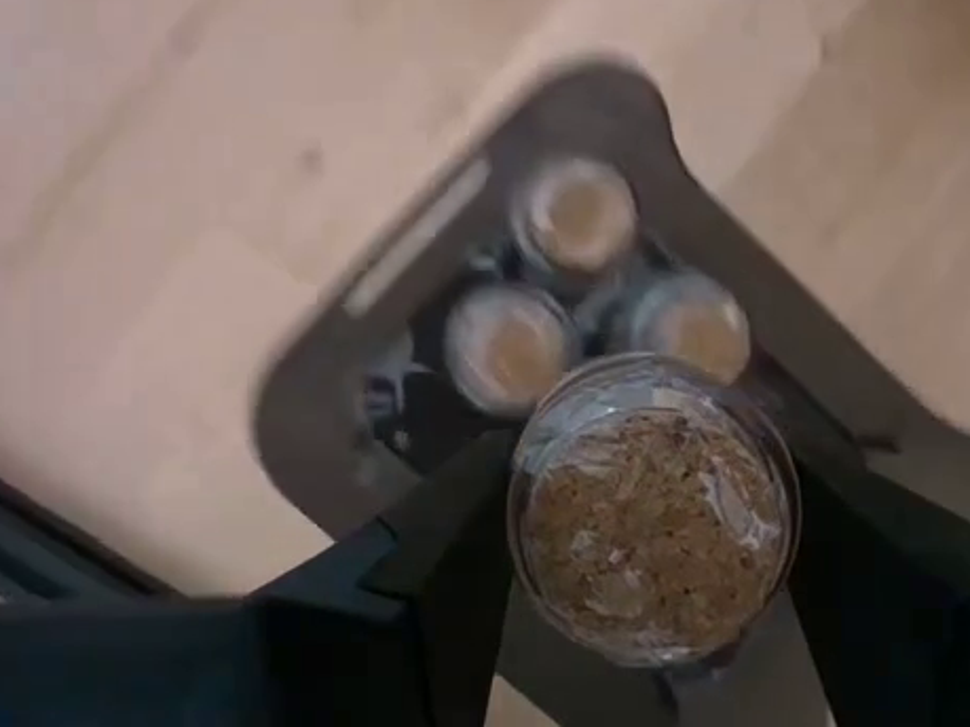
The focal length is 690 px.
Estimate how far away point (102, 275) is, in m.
0.232
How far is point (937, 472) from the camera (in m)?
0.278
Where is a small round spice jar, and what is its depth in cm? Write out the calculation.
Pixel: (651, 485)
Opposite edges: (520, 442), (781, 585)
Size in pixels = √((781 - 520)² + (585 - 442)²) = 298 px
Real size ≈ 3.7 cm
Distance = focal length × real size / size in pixels = 690 × 3.7 / 298 = 8.6 cm
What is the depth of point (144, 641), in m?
0.035
